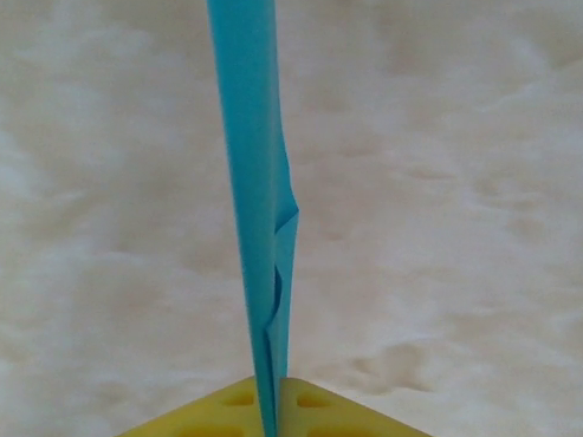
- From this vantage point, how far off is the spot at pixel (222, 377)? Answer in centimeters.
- That's 24.0 cm.
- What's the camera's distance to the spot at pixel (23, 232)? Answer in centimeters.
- Maybe 23.5 cm.
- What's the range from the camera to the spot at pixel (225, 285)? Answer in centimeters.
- It's 24.2 cm away.
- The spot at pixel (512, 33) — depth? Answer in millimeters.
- It's about 256 mm away.
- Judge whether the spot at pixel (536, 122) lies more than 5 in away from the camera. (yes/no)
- yes
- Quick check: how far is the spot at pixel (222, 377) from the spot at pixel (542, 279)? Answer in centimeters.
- Somewhere around 17.9 cm.
